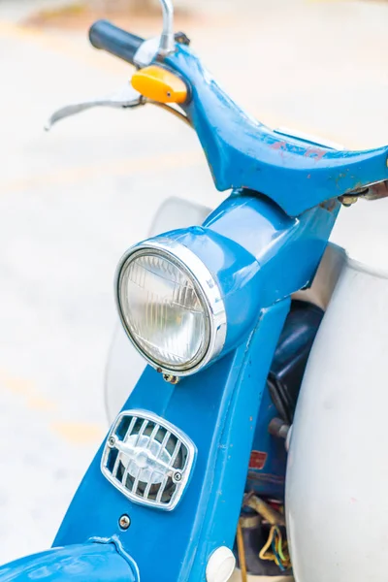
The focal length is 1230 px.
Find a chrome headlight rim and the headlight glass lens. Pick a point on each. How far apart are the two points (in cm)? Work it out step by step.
Chrome headlight rim: at (200, 286), depth ≈ 132.5 cm
Headlight glass lens: at (163, 310), depth ≈ 138.1 cm
Offset across the image ≈ 4.9 cm
Depth offset = 138.1 − 132.5 = 5.6 cm
Total distance = √(offset across the image² + depth offset²) = √(4.9² + 5.6²) = 7.4 cm
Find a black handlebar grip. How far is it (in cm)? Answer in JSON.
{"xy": [114, 40], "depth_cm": 169.4}
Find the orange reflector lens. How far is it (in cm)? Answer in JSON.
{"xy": [159, 84], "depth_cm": 154.7}
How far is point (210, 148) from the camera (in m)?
1.517
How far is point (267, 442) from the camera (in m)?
1.616
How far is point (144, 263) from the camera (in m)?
1.378
